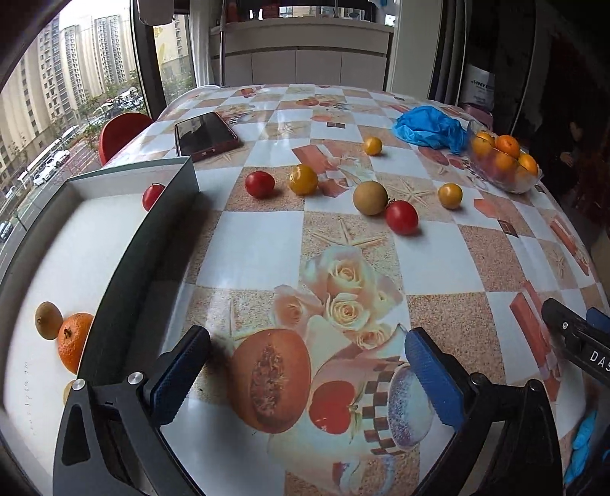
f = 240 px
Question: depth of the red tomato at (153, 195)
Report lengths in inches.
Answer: 6 inches.

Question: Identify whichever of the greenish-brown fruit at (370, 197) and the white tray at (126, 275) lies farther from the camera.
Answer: the greenish-brown fruit

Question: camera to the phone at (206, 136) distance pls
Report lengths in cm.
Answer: Somewhere near 24 centimetres.

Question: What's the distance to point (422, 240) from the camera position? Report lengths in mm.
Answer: Its depth is about 153 millimetres.

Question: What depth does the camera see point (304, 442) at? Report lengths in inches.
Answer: Close to 3 inches.

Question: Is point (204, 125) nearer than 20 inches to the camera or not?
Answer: yes

